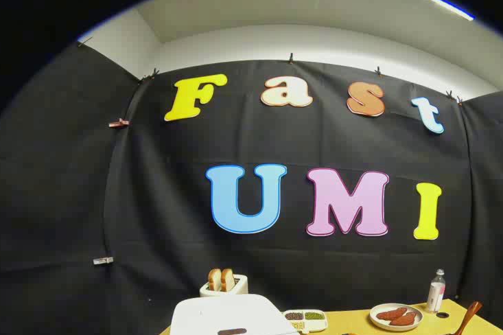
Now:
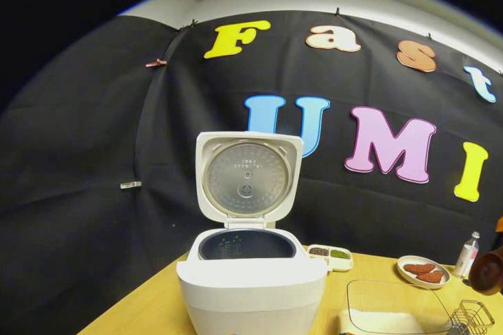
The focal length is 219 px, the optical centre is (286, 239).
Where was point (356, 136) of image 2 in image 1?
[314, 201]
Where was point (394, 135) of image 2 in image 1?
[350, 193]
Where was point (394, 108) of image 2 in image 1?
[347, 164]
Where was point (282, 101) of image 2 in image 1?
[241, 171]
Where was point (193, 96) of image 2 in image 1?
[156, 167]
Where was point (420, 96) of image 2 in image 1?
[371, 145]
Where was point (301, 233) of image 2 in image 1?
[275, 300]
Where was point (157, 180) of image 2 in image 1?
[128, 256]
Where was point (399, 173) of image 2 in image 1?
[359, 230]
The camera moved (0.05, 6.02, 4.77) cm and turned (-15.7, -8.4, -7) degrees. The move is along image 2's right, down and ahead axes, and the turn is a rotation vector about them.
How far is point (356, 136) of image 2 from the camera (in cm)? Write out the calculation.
Same point in image 1: (314, 201)
Lens distortion: too large to triangulate
Depth ~ 70.1 cm
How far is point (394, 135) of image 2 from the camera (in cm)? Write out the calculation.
Same point in image 1: (350, 193)
Lens distortion: too large to triangulate
Depth ~ 66.6 cm
